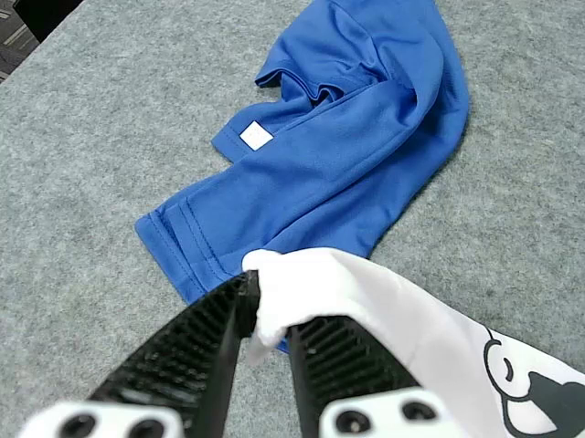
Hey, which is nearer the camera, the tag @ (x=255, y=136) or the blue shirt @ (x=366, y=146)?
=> the blue shirt
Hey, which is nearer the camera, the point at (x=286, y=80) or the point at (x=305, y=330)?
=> the point at (x=305, y=330)
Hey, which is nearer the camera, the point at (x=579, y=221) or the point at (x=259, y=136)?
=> the point at (x=579, y=221)
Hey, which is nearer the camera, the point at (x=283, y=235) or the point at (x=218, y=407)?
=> the point at (x=218, y=407)
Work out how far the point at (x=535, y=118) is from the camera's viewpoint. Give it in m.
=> 0.271 m
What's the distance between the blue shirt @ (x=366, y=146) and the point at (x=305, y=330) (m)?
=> 0.175 m
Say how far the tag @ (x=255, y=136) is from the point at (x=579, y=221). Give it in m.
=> 0.208 m
